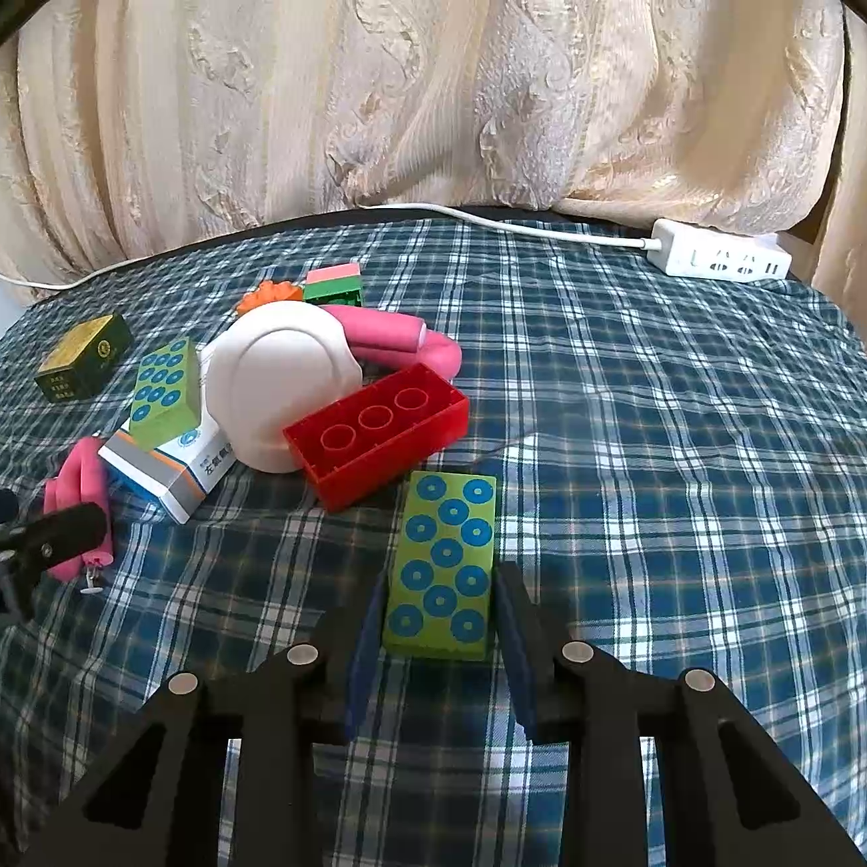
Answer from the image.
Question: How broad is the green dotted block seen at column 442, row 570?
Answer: 1.1 inches

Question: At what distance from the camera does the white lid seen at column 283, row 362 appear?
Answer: 5.6 inches

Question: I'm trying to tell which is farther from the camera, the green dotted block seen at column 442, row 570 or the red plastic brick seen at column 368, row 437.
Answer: The red plastic brick

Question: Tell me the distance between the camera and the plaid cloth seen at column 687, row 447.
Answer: 6.5 inches

